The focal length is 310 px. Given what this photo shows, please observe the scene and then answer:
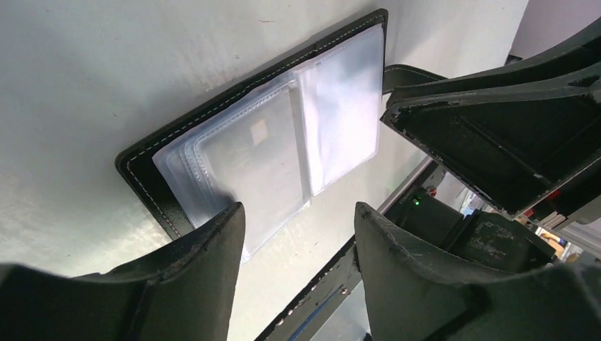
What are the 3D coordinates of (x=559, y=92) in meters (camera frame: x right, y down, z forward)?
(0.108, -0.033, 0.127)

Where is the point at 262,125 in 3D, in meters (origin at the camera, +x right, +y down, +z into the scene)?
(-0.017, -0.021, 0.143)

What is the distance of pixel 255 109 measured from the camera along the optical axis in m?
0.134

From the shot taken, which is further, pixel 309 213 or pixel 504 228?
pixel 504 228

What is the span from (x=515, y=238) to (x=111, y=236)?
35.7cm

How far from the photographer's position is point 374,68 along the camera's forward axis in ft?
0.606

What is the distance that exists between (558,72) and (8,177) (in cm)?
23.1

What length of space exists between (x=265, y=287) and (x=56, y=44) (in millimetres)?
210

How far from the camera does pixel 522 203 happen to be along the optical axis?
5.79 inches

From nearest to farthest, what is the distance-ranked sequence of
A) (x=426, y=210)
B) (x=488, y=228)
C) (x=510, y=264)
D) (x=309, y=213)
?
(x=309, y=213), (x=510, y=264), (x=488, y=228), (x=426, y=210)

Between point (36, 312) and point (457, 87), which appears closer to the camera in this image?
point (36, 312)

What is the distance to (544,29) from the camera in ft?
1.383

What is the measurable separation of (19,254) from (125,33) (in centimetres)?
8.2

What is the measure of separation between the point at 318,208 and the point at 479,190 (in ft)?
0.385

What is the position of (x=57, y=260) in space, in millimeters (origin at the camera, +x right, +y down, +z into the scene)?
(-90, 33, 113)

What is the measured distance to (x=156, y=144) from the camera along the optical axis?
113 mm

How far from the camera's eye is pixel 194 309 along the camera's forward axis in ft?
0.264

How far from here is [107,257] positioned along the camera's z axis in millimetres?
127

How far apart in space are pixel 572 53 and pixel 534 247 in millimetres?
237

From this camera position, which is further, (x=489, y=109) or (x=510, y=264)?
(x=510, y=264)

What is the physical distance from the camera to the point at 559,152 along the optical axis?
0.141 meters

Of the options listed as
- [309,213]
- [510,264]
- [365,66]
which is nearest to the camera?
[365,66]

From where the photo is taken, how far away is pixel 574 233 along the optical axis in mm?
586
